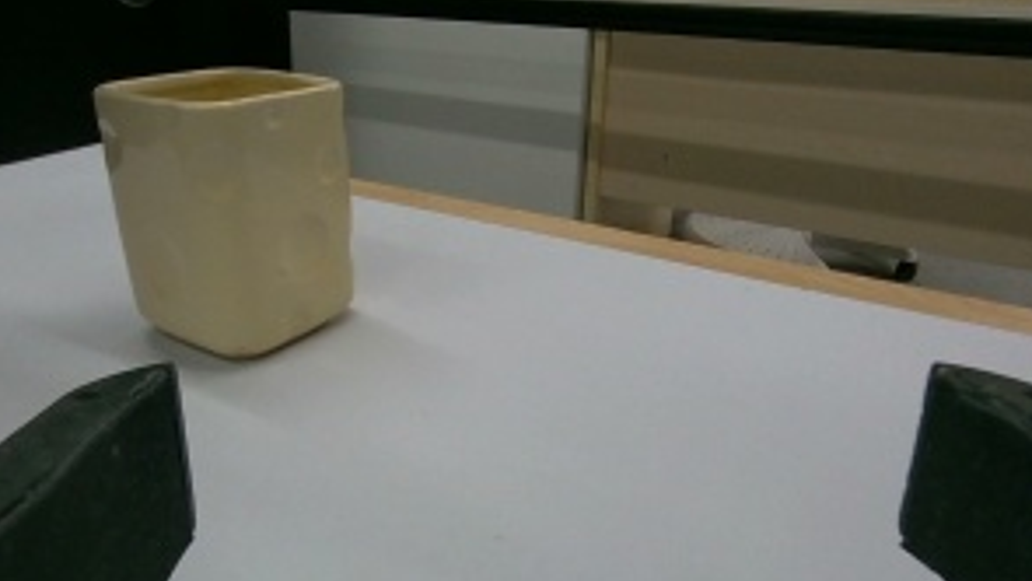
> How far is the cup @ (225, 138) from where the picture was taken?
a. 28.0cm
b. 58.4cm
a.
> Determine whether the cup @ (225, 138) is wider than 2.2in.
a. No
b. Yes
b.
